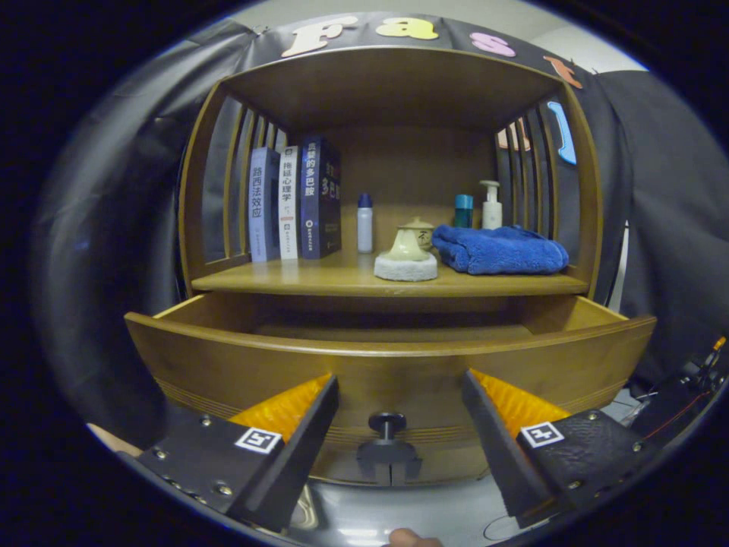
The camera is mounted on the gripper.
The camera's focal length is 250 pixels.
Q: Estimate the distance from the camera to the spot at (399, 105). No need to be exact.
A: 43 cm
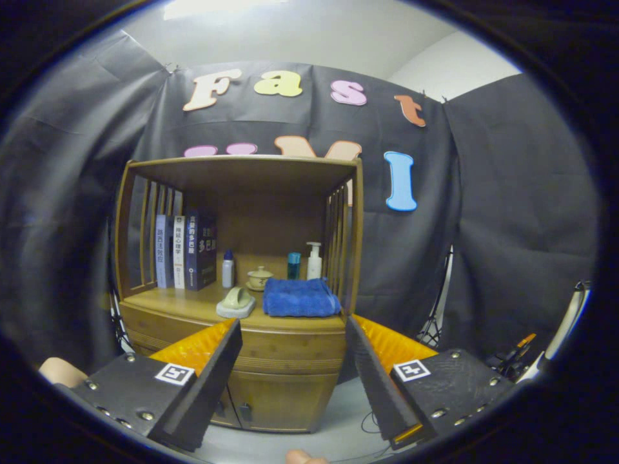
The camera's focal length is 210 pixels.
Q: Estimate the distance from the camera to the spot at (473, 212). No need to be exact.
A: 89 cm
